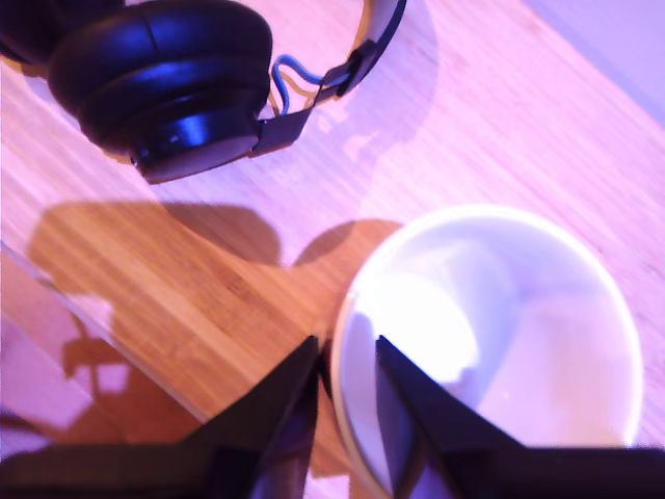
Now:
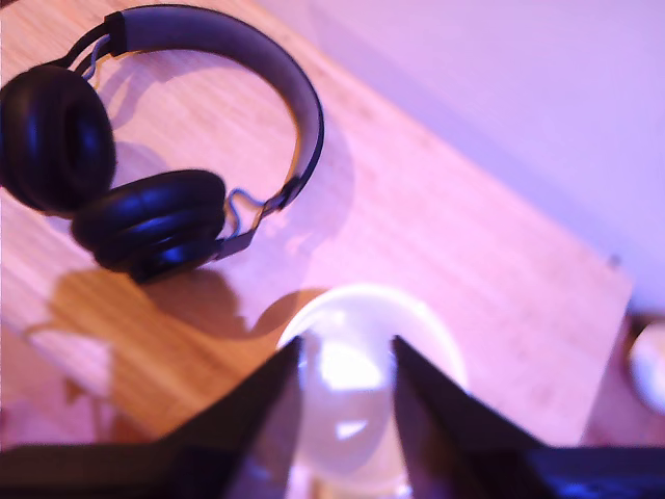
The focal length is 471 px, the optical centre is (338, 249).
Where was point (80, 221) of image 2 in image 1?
[57, 63]
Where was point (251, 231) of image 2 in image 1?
[304, 112]
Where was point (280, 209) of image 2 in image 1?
[339, 95]
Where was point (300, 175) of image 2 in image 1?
[376, 38]
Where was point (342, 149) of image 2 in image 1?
[422, 22]
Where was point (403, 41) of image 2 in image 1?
out of view
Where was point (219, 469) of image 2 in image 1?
on the gripper
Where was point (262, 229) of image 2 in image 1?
[314, 121]
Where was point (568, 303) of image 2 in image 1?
out of view
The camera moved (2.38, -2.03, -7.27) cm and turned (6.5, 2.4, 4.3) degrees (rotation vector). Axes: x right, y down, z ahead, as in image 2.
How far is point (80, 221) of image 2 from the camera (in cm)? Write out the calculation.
Same point in image 1: (57, 63)
Lens distortion: small
Without the rotation = (57, 63) rotated by (-6.5, -2.4, -4.3) degrees = (29, 140)
Shift in y = 140 − 221 = -81 px
Pixels from centre = 140 − 249 = -109 px
Depth = (focal length × move down − pixels from centre × move ahead) / shift = (471 × (-2.03) − (-109) × (-7.27)) / (-81) = (-956.13 − 792.43) / (-81) = -1748.56 / (-81) = 21.6 cm
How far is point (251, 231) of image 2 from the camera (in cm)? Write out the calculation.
Same point in image 1: (304, 112)
Lens distortion: small
Without the rotation = (304, 112) rotated by (-6.5, -2.4, -4.3) degrees = (277, 171)
Shift in y = 171 − 231 = -60 px
Pixels from centre = 171 − 249 = -78 px
Depth = (focal length × move down − pixels from centre × move ahead) / shift = (471 × (-2.03) − (-78) × (-7.27)) / (-60) = (-956.13 − 567.06) / (-60) = -1523.19 / (-60) = 25.4 cm
